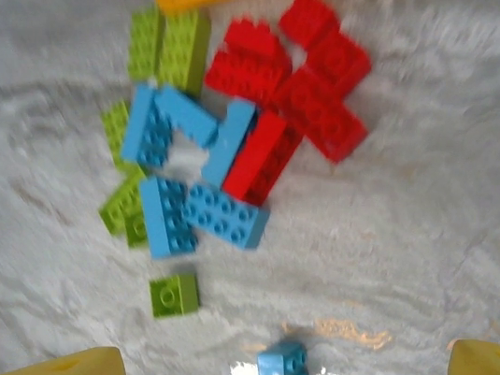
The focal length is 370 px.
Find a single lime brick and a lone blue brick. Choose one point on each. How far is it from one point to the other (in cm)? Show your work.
Single lime brick: at (174, 295), depth ≈ 28.4 cm
Lone blue brick: at (282, 371), depth ≈ 23.1 cm
Difference across the image ≈ 9.3 cm
Depth difference = 28.4 − 23.1 = 5.3 cm
Straight-line distance = √(difference across the image² + depth difference²) = √(9.3² + 5.3²) = 10.7 cm
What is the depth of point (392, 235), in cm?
23.9
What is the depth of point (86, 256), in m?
0.358
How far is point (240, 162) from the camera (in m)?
0.254
